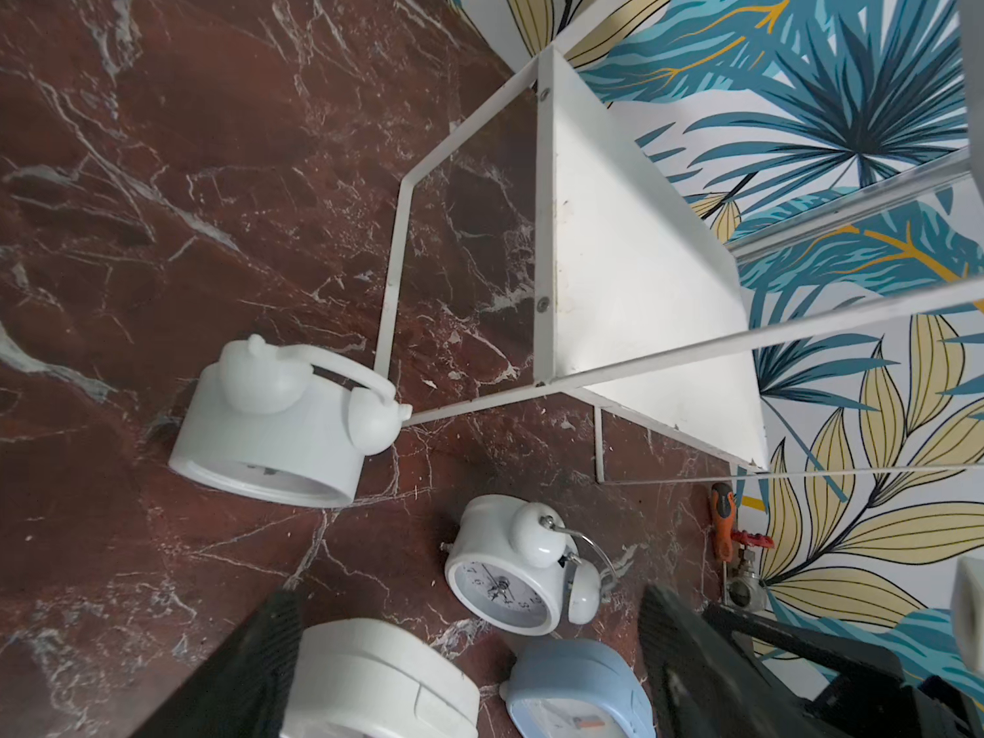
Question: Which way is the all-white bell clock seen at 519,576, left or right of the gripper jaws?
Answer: right

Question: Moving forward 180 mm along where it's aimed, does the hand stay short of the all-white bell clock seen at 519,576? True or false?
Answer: false

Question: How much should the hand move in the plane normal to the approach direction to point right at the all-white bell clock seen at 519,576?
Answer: 31 mm to the right, 147 mm down

